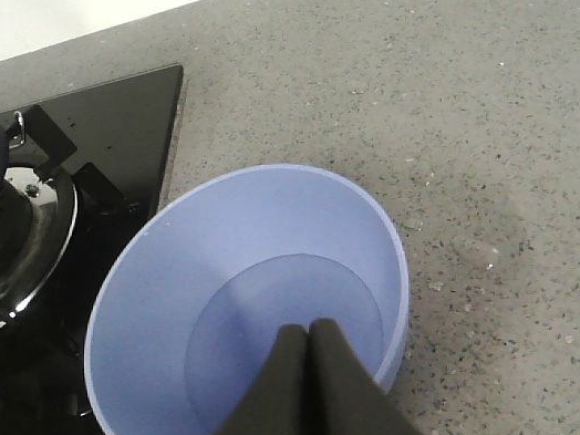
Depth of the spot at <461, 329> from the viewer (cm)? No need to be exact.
27 centimeters
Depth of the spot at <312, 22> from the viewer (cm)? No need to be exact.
46 centimeters
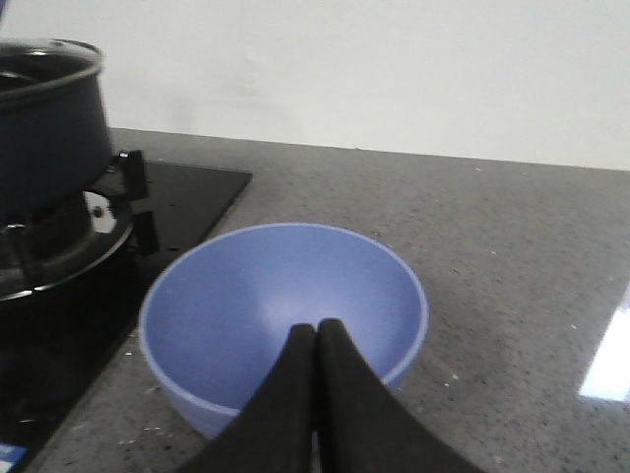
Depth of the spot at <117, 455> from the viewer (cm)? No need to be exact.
26 centimeters
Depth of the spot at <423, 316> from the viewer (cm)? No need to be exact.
23 centimeters
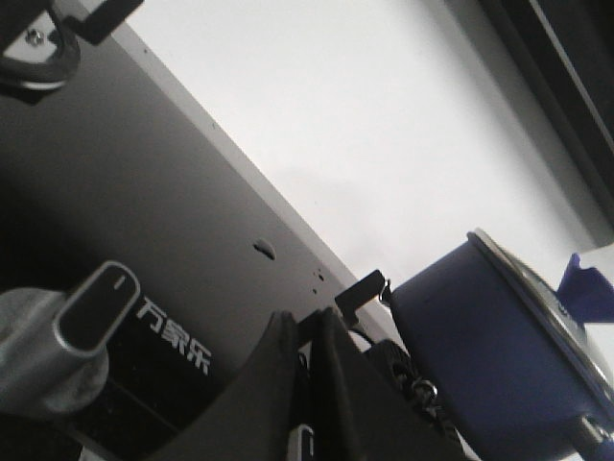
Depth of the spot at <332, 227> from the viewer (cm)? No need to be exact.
61 centimeters
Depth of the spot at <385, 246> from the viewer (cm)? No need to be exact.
63 centimeters
